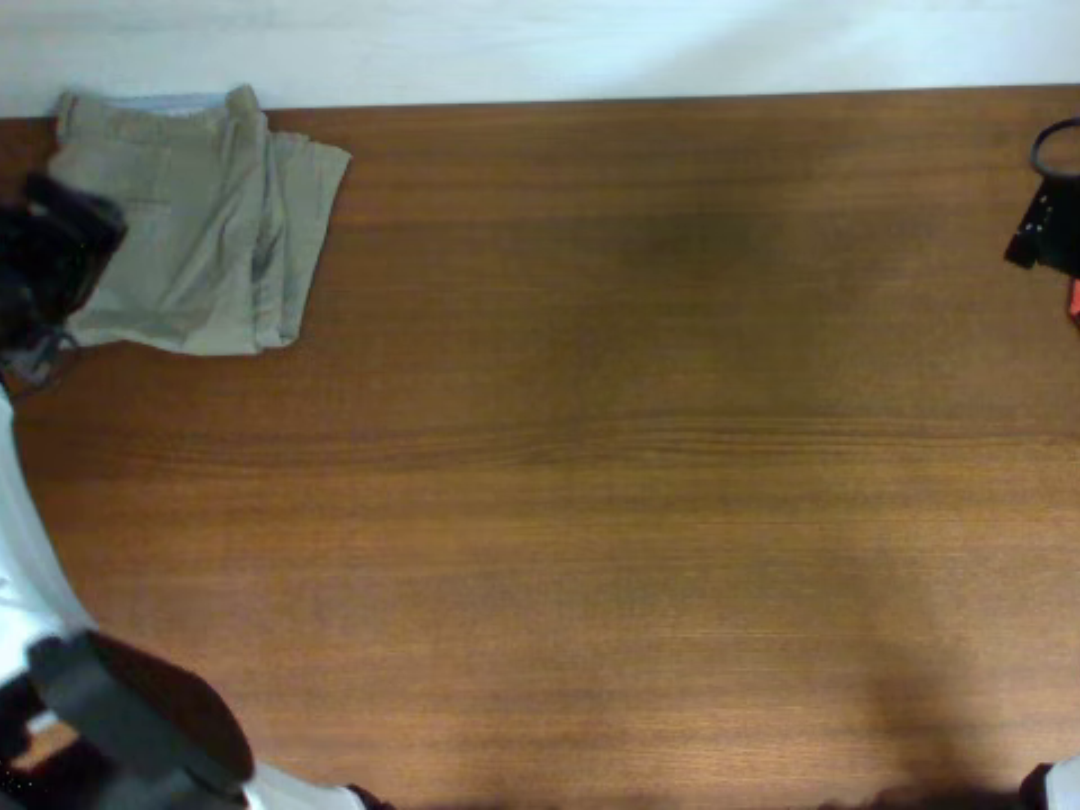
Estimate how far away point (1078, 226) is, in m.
0.690
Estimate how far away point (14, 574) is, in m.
0.441
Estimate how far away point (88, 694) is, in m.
0.418
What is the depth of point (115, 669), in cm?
42.4
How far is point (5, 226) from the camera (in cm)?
65.4
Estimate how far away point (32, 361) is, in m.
0.686
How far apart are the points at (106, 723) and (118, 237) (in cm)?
37.6
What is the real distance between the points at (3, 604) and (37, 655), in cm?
3.3
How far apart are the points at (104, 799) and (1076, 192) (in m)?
0.655
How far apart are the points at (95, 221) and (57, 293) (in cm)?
5.3
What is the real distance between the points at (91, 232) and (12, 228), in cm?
4.4
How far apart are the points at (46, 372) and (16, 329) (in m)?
0.094
